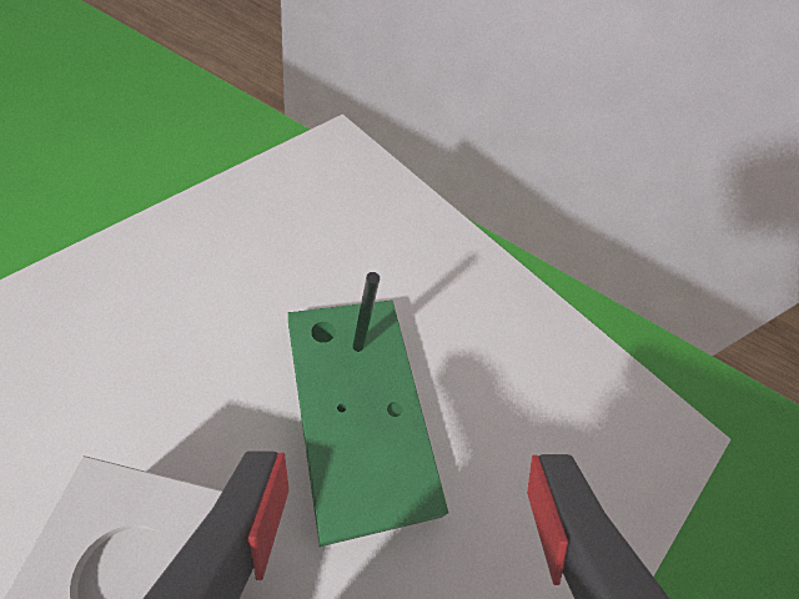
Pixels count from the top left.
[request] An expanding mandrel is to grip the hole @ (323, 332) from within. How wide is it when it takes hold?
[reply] 12 mm.
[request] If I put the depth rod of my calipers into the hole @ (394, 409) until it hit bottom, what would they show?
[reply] 3 mm.
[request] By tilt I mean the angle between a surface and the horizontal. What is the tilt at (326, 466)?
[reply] 0°.
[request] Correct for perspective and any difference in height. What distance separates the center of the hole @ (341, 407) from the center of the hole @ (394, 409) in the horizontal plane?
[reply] 25 mm.
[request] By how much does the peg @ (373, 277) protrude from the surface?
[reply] 62 mm.
